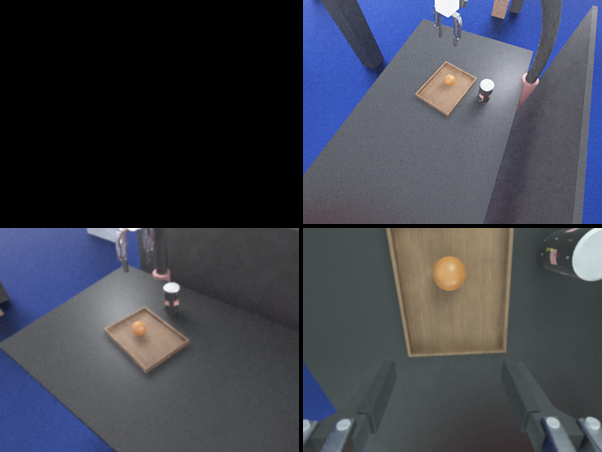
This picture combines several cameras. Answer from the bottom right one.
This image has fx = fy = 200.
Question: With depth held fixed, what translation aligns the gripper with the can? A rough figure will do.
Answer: right 16 cm; up 5 cm

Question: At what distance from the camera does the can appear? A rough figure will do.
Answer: 26 cm

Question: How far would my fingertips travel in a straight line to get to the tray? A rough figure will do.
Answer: 30 cm

